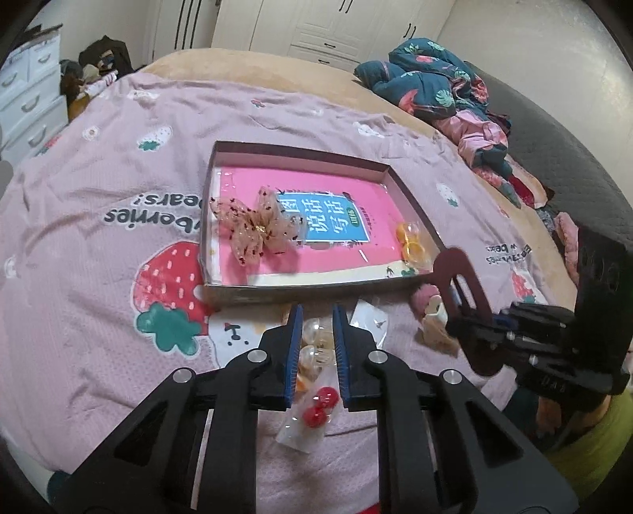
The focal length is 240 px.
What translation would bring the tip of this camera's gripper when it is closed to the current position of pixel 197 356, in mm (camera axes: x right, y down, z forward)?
(-95, 49, 36)

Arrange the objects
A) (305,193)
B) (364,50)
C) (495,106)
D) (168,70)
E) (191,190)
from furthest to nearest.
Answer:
1. (364,50)
2. (495,106)
3. (168,70)
4. (305,193)
5. (191,190)

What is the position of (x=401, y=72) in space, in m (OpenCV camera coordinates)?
(0.472, -0.991, 1.017)

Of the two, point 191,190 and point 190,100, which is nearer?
point 191,190

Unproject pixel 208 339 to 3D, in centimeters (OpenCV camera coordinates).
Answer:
(-8.9, 7.2, 17.8)

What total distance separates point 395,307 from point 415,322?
31 millimetres

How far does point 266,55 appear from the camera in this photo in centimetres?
108.3

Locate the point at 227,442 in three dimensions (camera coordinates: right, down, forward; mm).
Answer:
(-20, 44, 41)

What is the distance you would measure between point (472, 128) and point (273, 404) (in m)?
1.225

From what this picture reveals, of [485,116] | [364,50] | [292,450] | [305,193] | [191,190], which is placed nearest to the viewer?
[292,450]

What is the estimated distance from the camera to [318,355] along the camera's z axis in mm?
182

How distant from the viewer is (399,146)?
0.569 meters

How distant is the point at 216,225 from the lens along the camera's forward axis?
252mm

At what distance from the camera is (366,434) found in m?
0.166

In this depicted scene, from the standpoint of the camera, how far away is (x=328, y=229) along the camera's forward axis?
30.6 centimetres

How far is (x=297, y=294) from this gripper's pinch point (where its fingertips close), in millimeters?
82

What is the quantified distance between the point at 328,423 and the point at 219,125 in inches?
17.91

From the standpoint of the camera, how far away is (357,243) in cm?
30.8

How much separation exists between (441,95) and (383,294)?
1.174m

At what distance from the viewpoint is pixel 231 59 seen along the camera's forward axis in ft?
2.771

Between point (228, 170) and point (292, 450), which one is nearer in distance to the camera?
point (292, 450)

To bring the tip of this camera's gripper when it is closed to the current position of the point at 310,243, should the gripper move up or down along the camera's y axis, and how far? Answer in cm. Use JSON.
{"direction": "up", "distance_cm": 4.5}

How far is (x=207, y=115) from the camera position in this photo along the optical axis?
382mm

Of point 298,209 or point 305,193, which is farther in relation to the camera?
point 305,193

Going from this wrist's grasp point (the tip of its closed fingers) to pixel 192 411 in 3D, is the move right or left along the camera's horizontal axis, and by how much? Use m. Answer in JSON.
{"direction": "left", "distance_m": 0.036}

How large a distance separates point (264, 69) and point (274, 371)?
1115 mm

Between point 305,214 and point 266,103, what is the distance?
364 mm
